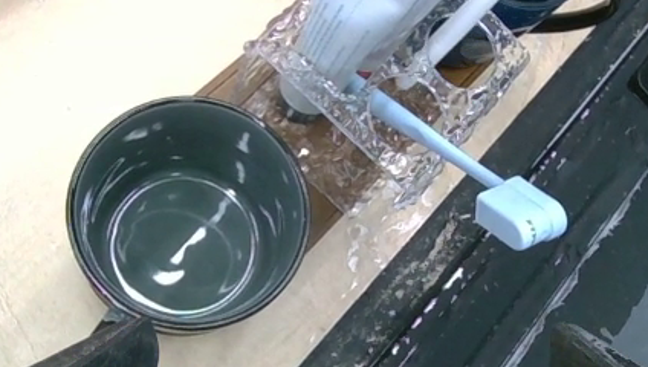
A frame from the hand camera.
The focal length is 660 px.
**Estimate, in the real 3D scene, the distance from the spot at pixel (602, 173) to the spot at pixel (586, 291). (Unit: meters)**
About 0.085 meters.

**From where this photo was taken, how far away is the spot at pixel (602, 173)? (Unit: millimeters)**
443 millimeters, roughly.

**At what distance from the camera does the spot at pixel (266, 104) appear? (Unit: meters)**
Roughly 0.369 meters from the viewpoint.

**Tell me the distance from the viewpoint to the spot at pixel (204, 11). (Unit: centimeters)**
I'd say 39.9 centimeters.

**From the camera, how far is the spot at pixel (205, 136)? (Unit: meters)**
The depth is 0.288 meters.

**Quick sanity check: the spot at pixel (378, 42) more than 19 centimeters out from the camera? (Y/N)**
Y.

